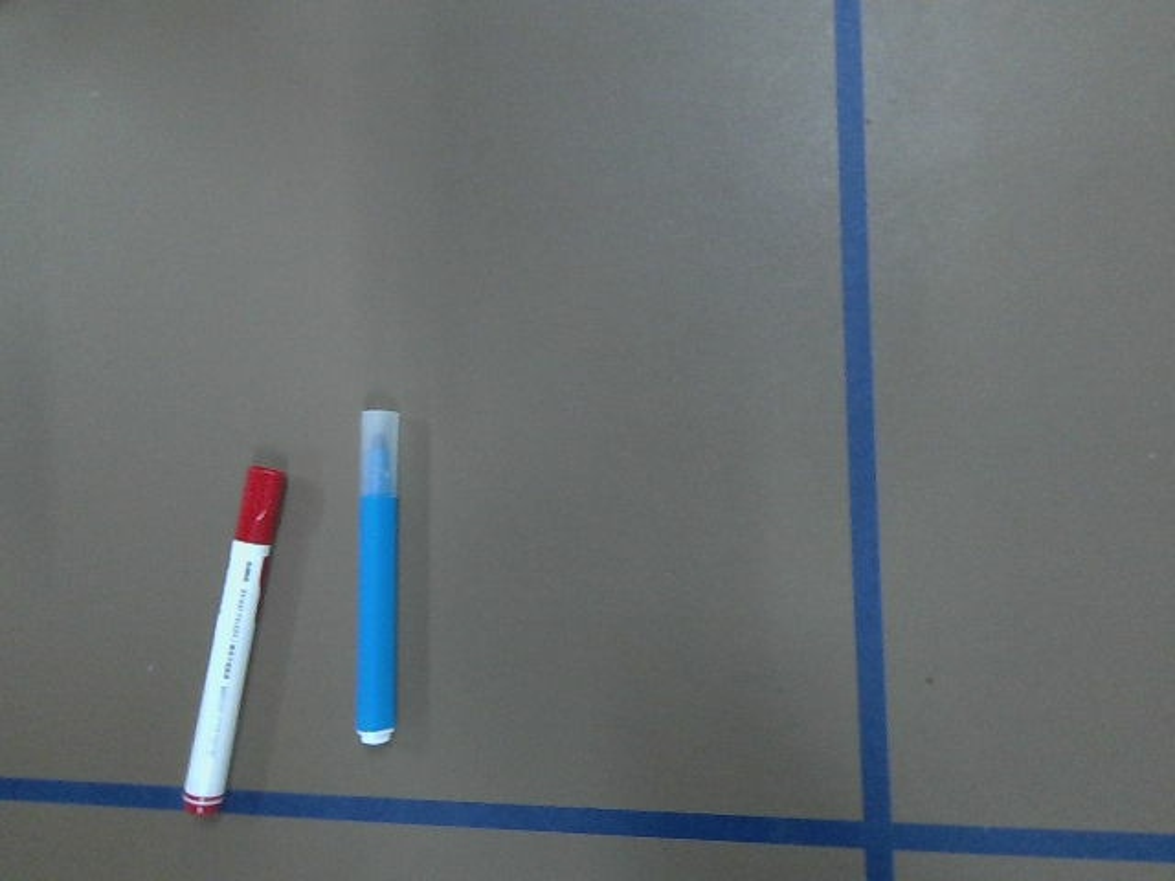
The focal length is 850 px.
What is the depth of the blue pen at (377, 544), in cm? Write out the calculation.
Real size ≈ 13.3 cm
Endpoints: (376, 744), (379, 410)
Size in pixels = √((379 − 376)² + (744 − 410)²) = 334 px
Depth = focal length × real size ÷ size in pixels = 850 × 13.3 ÷ 334 = 33.8 cm
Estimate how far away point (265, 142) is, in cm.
37.5
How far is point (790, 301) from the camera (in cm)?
33.1
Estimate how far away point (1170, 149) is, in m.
0.312
